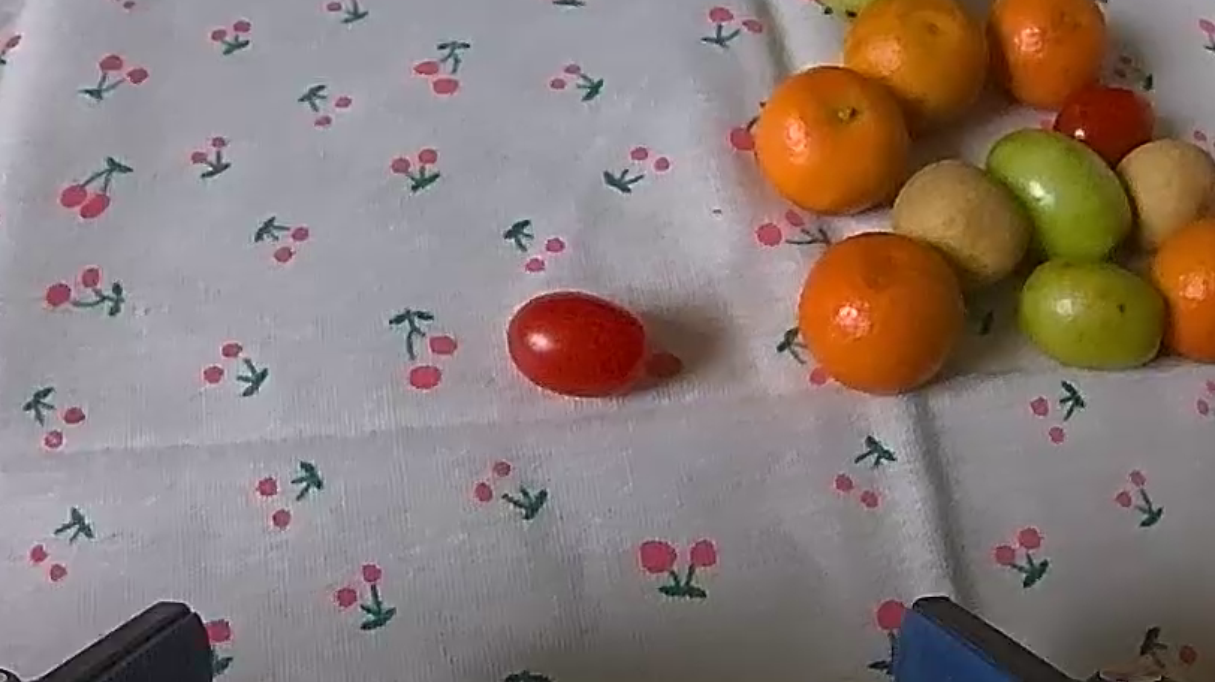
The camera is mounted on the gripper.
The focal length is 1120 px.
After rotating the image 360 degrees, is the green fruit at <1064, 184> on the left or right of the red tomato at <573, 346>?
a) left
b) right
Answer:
b
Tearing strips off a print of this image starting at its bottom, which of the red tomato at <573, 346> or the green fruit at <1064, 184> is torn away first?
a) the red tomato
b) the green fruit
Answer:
a
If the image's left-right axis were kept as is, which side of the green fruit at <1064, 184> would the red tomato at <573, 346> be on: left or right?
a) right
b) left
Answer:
b
